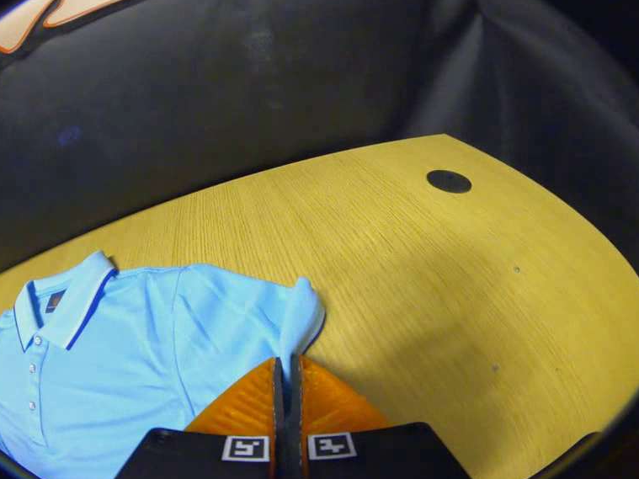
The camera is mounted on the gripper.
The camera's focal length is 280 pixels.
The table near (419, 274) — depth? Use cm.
20 cm
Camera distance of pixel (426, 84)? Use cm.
37 cm
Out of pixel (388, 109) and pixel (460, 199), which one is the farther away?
Pixel (388, 109)
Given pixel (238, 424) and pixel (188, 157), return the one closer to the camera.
Pixel (238, 424)
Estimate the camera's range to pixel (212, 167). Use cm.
31 cm
